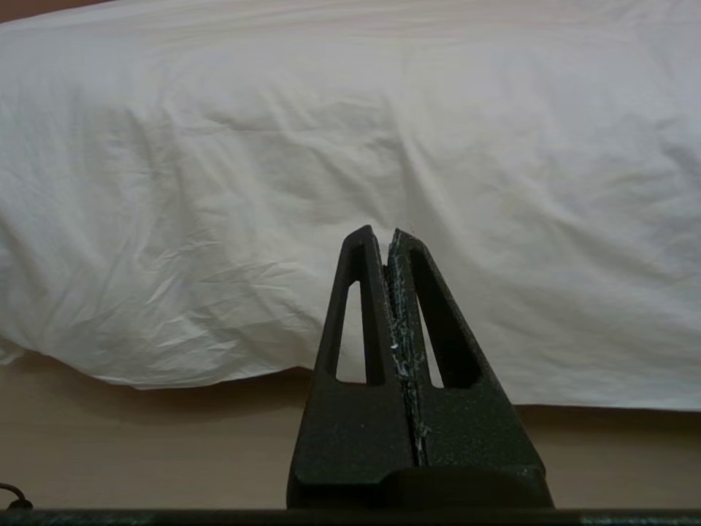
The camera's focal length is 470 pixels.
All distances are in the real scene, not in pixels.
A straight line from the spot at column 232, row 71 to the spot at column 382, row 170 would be twenty-two centimetres long.
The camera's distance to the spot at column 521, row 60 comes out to fifty-seven centimetres.
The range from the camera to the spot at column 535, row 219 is fifty-three centimetres.
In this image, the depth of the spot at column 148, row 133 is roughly fifty-seven centimetres.
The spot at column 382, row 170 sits fifty-five centimetres from the camera.
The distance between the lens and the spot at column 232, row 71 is fifty-eight centimetres.
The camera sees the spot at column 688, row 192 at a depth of fifty-two centimetres.
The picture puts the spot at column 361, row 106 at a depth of fifty-five centimetres.
